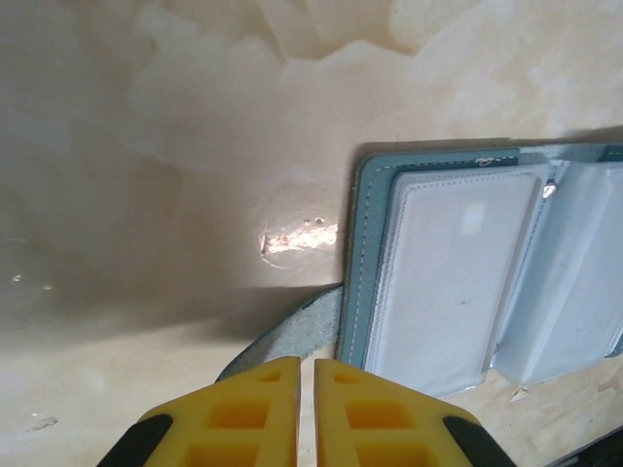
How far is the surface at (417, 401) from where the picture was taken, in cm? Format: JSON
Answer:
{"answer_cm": 6.9}
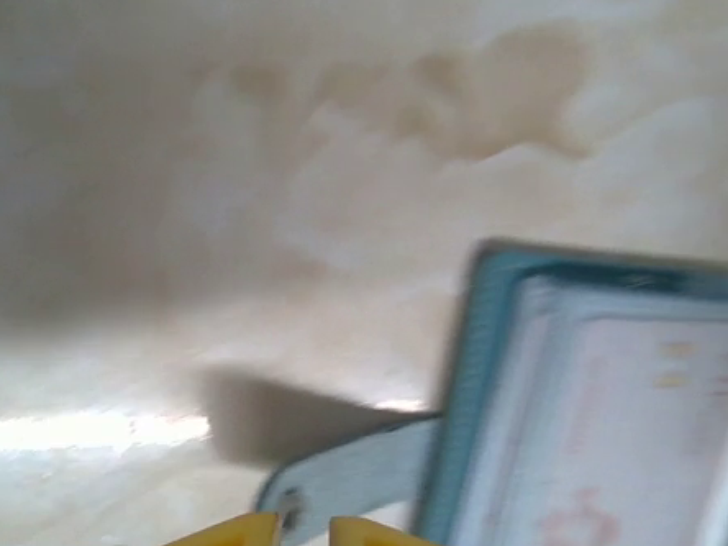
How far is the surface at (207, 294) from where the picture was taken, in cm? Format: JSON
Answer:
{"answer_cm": 12.6}
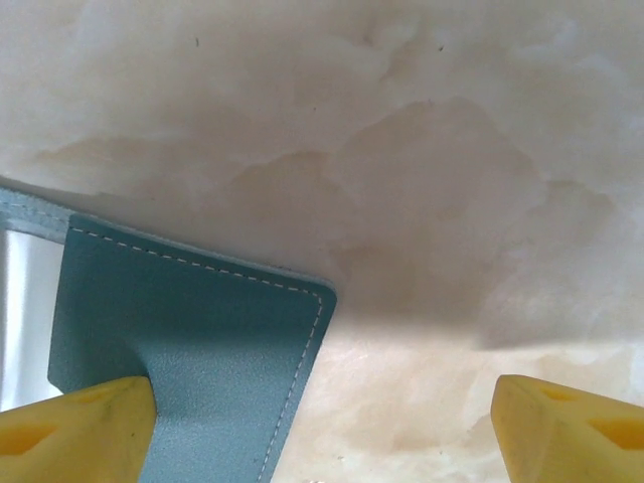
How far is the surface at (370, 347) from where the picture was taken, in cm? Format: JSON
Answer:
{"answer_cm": 10.2}
